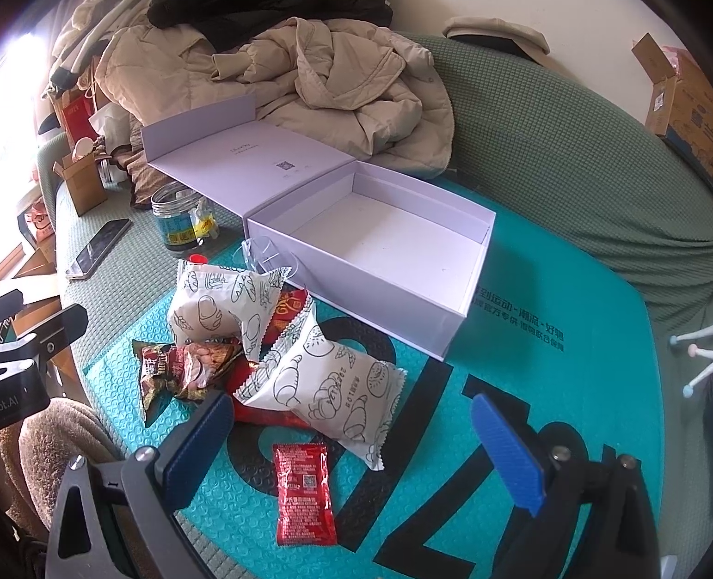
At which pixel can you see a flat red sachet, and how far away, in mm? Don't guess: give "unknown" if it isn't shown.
(304, 494), 151mm

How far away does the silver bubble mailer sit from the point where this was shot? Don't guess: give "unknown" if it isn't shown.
unknown

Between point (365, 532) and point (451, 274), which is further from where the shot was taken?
point (451, 274)

